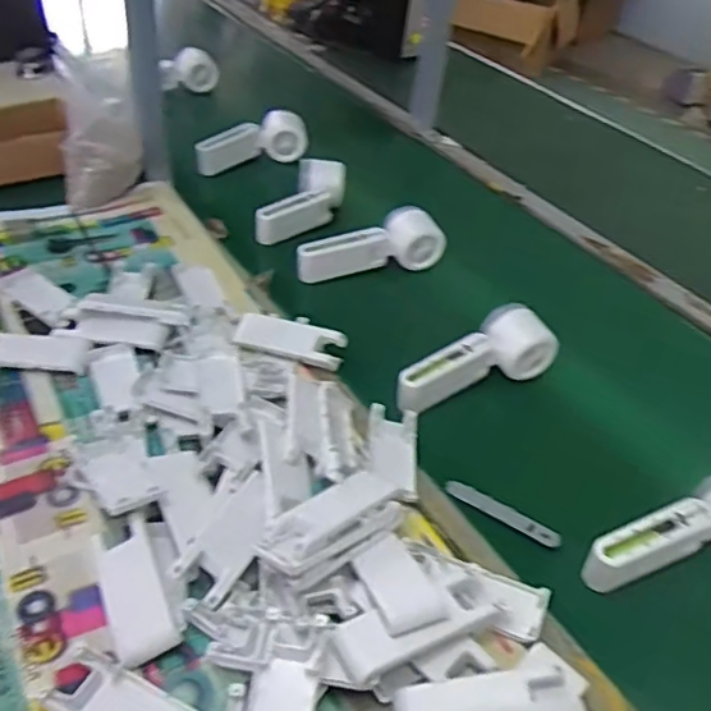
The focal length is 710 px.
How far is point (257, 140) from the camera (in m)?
0.981
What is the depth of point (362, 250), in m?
0.784
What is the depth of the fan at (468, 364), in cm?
66.3
